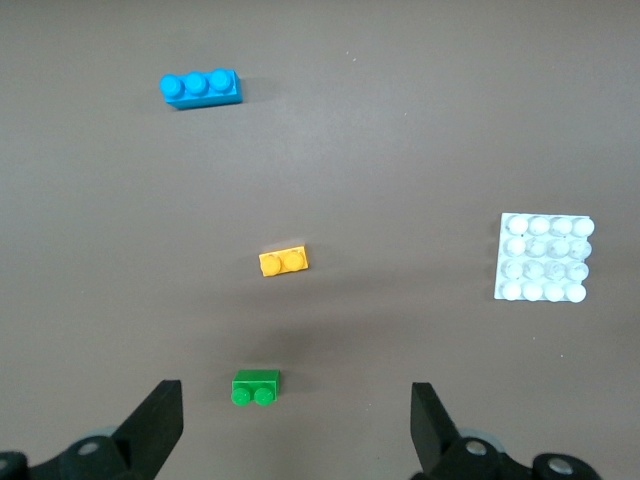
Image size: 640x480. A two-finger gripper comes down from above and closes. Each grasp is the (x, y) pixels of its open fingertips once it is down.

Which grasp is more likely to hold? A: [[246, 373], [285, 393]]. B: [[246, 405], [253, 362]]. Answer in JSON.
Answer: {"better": "B", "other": "slips"}

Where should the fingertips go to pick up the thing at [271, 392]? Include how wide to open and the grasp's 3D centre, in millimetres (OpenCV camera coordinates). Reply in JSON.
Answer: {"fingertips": [[229, 372], [279, 401]], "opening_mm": 88, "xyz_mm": [-101, 212, 572]}

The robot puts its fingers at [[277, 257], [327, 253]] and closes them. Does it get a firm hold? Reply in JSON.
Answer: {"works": false, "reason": "finger_hits_object"}

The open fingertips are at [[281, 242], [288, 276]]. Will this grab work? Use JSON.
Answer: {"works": true}

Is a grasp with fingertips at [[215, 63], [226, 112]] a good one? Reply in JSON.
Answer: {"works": true}

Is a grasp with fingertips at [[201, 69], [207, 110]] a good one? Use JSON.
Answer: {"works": true}

